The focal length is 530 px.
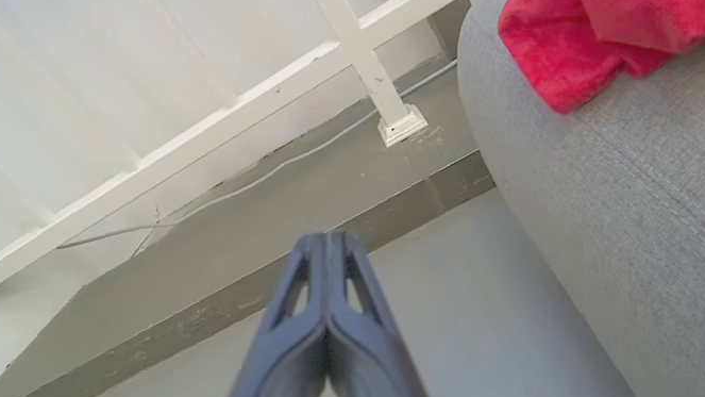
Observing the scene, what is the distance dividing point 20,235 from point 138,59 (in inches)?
16.40

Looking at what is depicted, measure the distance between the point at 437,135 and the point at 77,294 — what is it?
808mm

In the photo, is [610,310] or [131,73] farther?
[131,73]

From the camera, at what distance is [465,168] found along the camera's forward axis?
0.75 metres

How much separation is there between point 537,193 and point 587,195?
0.07m

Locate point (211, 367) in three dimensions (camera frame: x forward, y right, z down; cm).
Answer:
(79.9, -22.3, 26.6)

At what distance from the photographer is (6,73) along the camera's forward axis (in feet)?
2.95

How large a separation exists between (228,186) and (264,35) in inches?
12.05

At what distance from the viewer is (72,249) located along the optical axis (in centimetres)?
104.4

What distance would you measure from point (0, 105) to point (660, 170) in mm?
1068

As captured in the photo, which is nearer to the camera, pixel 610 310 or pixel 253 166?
pixel 610 310

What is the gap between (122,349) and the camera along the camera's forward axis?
0.85 metres

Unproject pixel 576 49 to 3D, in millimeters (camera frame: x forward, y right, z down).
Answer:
(305, 125, -84)

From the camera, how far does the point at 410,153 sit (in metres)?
0.81

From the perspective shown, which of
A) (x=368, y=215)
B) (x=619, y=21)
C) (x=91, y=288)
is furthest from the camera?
(x=91, y=288)

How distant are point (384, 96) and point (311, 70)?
4.89 inches

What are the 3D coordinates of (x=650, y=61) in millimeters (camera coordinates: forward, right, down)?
(276, 150, -69)

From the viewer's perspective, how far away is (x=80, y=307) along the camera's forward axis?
3.316 ft

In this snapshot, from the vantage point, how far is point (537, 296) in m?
0.62

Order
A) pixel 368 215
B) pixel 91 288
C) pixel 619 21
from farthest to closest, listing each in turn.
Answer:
pixel 91 288 > pixel 368 215 > pixel 619 21

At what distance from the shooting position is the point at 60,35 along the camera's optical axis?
0.91 metres

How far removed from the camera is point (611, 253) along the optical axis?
0.962 ft

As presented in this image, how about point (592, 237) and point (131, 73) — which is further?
point (131, 73)
